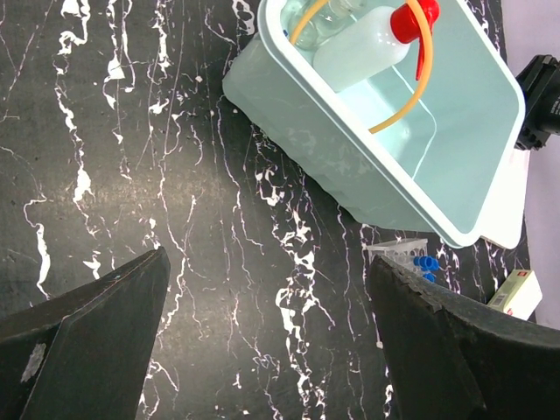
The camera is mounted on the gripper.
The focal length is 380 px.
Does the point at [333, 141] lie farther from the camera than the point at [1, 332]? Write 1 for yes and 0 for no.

1

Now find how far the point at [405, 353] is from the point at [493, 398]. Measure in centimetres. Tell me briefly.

approx 4.3 cm

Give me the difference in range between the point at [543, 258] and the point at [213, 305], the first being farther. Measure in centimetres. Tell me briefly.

31.9 cm more distance.

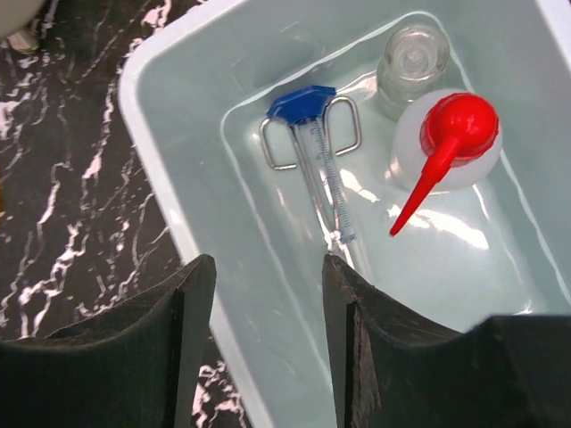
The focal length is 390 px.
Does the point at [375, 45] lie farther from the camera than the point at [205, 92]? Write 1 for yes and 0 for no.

1

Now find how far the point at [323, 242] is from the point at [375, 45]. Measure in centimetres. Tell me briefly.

approx 16.4 cm

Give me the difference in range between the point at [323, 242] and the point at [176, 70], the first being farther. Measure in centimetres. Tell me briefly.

10.6 cm more distance.

